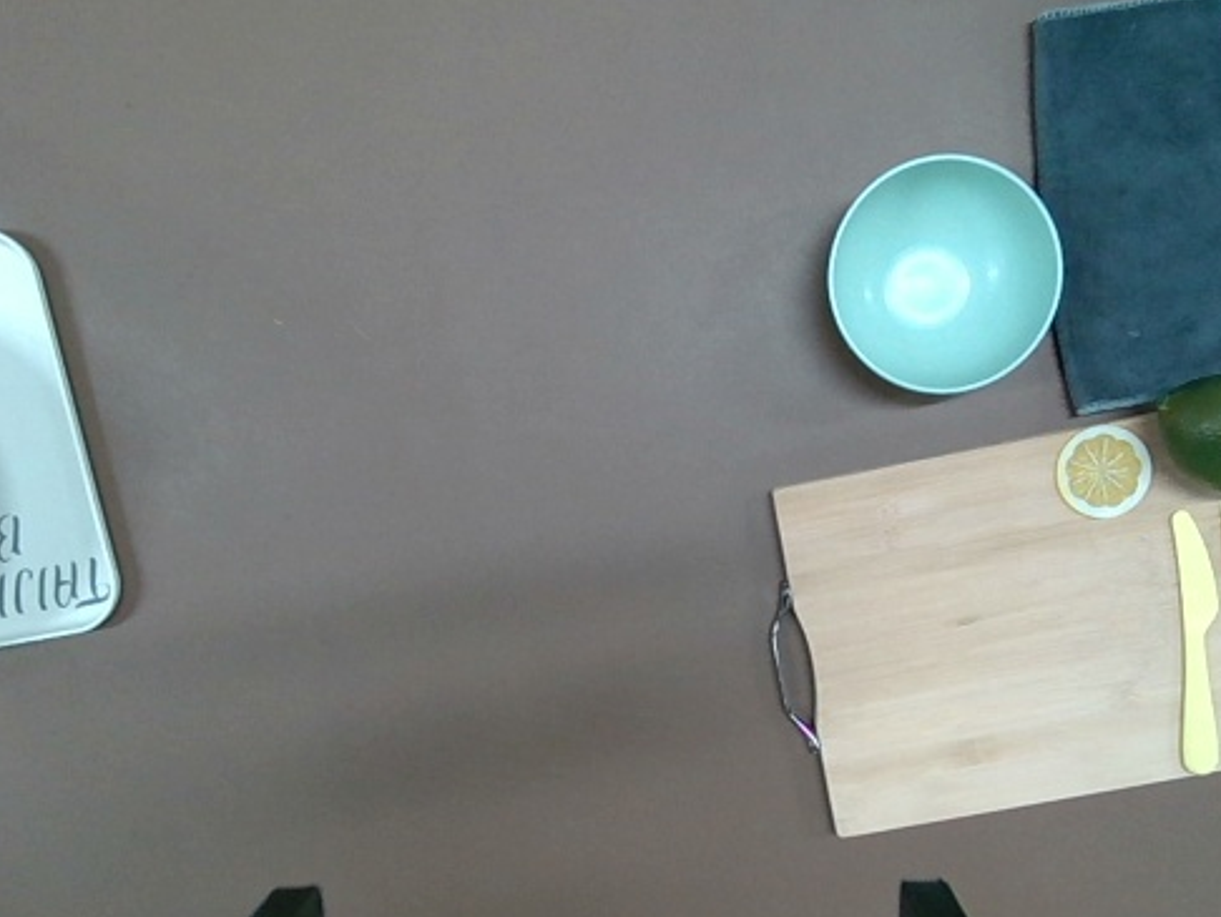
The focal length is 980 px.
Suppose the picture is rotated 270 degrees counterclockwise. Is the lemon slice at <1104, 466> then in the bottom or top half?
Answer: bottom
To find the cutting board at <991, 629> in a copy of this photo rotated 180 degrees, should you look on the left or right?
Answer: left
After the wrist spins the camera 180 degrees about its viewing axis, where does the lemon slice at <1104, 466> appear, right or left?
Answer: left
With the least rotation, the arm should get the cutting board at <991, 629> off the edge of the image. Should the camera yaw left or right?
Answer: left
